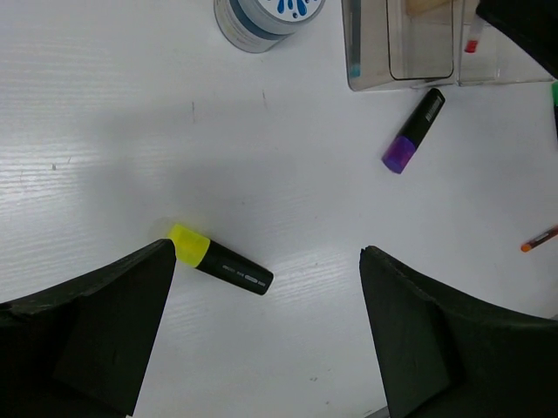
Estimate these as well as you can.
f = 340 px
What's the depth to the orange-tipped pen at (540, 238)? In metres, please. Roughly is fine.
0.52 metres
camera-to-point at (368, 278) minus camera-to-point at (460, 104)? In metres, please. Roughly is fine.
-0.28 metres
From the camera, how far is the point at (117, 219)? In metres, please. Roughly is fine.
0.27 metres
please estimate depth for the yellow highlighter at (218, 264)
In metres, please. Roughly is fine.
0.29 metres
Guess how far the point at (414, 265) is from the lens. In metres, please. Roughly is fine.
0.41 metres
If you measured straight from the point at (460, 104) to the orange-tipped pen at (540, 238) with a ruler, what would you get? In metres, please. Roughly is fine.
0.27 metres
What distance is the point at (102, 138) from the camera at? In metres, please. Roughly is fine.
0.26 metres
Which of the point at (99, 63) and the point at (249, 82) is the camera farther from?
the point at (249, 82)
